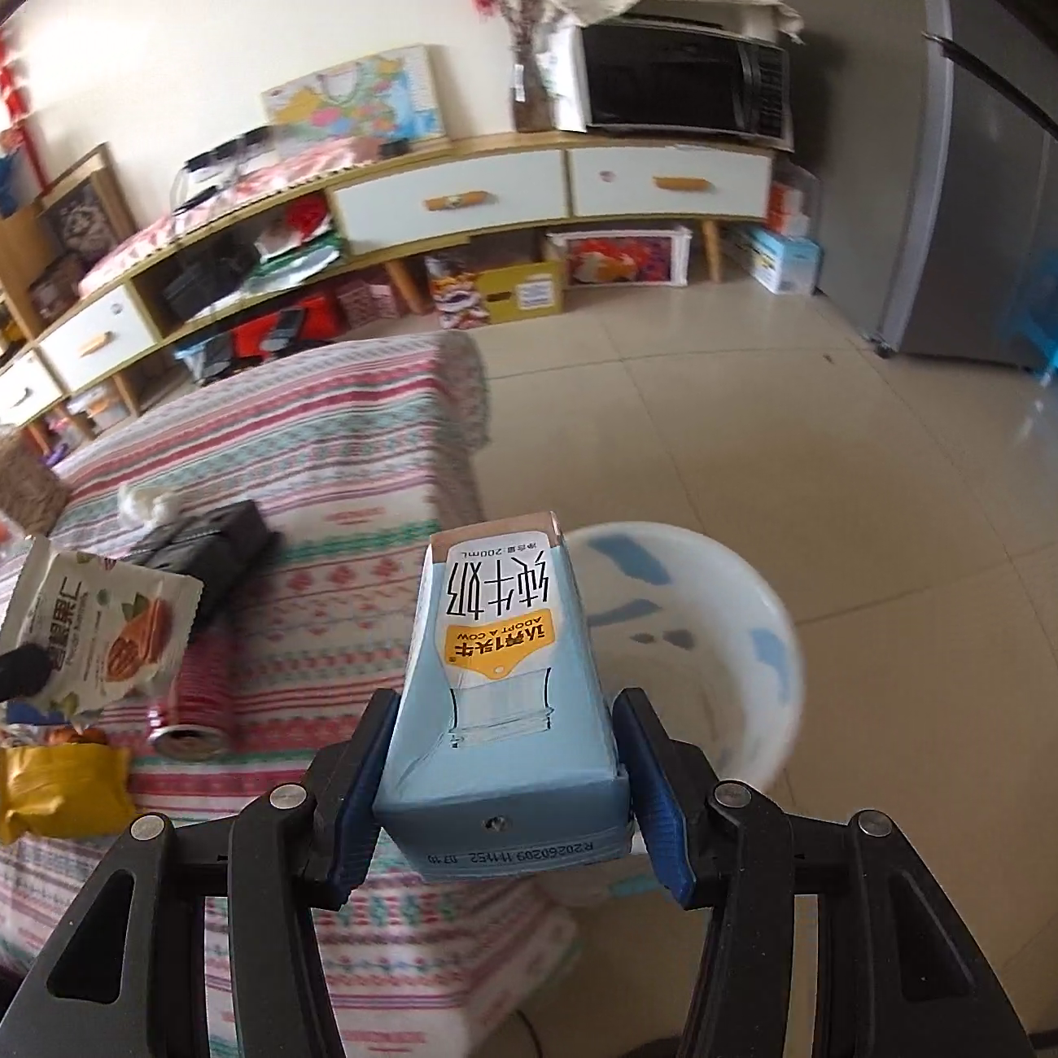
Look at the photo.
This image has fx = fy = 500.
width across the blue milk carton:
42 millimetres
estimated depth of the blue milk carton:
103 millimetres
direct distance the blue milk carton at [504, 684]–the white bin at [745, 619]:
226 millimetres
